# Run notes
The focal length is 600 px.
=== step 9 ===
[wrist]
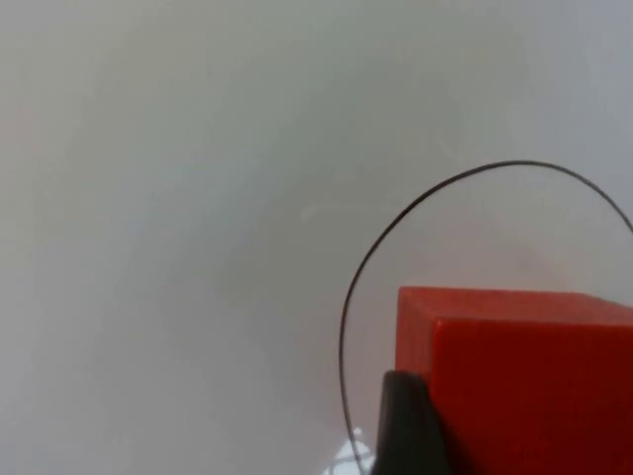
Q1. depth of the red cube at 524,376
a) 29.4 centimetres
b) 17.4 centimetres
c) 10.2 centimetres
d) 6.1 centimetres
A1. c

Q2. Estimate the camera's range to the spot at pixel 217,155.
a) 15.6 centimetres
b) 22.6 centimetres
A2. a

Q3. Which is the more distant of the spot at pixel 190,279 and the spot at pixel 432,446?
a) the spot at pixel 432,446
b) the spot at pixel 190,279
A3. b

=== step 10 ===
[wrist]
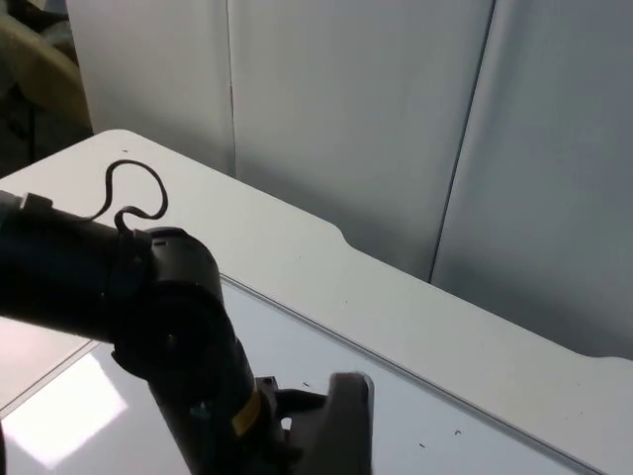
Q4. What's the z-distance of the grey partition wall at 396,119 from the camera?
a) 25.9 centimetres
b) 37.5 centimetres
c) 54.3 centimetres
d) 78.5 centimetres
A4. d

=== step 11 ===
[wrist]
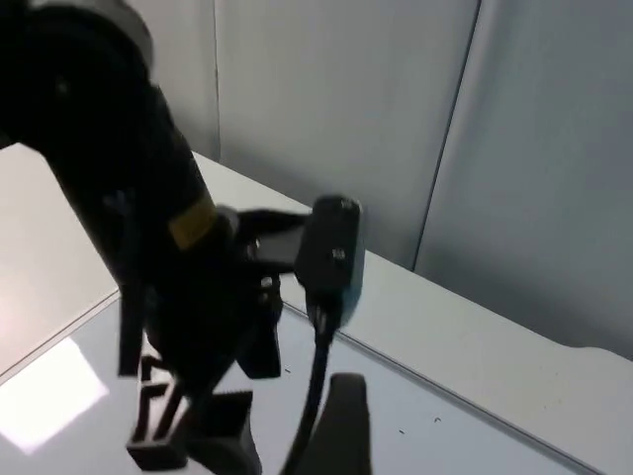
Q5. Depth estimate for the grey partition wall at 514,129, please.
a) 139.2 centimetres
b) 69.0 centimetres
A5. b

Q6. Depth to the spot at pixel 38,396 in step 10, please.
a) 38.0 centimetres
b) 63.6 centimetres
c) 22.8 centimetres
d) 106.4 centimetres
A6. b

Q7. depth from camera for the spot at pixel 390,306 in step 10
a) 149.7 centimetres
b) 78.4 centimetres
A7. b

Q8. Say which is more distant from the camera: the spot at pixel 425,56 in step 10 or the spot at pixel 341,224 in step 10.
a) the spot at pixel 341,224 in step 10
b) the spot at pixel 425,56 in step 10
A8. a

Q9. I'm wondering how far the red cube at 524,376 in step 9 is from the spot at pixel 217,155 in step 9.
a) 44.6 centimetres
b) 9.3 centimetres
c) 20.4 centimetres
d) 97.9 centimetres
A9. b

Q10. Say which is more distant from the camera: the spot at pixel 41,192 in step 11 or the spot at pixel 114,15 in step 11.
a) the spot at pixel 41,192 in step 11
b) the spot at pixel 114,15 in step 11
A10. a

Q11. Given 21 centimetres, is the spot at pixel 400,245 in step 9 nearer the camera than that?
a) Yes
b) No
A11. a

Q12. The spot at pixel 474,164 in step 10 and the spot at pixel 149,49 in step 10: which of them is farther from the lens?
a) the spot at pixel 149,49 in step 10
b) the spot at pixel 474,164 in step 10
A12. a

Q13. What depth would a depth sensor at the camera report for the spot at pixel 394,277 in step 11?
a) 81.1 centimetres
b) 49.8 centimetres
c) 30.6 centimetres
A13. a

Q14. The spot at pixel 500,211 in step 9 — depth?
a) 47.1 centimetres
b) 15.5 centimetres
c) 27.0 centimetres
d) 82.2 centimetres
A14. b

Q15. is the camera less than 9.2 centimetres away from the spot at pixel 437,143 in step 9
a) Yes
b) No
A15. b

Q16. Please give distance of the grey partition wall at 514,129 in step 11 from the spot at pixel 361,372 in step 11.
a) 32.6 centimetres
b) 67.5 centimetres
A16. a

